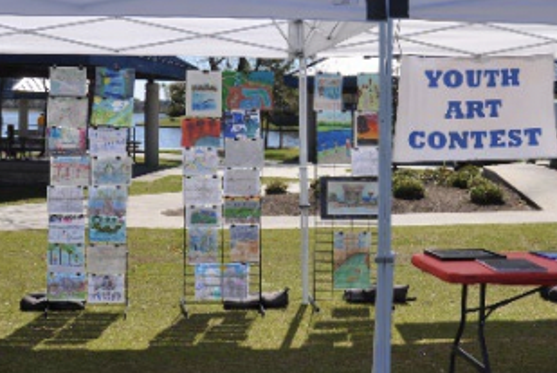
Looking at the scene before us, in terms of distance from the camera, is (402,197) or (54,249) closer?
(54,249)

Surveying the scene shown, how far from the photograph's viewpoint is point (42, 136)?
23991mm

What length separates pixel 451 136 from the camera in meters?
5.42

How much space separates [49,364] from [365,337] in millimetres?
2147

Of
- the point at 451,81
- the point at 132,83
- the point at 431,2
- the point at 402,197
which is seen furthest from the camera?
the point at 402,197

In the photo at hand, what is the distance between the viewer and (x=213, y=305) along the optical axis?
727 centimetres

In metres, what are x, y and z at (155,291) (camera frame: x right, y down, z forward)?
(-1.07, 0.91, 7.84)

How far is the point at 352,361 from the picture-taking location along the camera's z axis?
224 inches

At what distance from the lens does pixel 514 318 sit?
6.88 m

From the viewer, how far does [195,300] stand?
711 cm

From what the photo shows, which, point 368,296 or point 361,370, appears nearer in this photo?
point 361,370

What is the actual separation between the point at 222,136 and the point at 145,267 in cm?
274

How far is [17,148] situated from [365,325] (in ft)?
52.2

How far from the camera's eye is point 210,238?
6841 mm

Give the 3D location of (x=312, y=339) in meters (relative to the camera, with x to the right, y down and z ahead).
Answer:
(0.24, 1.06, 6.23)

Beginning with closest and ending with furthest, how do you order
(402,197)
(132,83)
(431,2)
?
(431,2)
(132,83)
(402,197)

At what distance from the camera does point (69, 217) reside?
21.6 feet

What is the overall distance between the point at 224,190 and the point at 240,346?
4.26 feet

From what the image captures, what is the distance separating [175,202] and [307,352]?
30.0 feet

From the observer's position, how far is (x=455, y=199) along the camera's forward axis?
1488 centimetres

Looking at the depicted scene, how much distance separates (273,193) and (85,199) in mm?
8902

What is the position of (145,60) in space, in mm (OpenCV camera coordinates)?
(-2850, -2699, 18975)

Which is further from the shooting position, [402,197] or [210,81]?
[402,197]
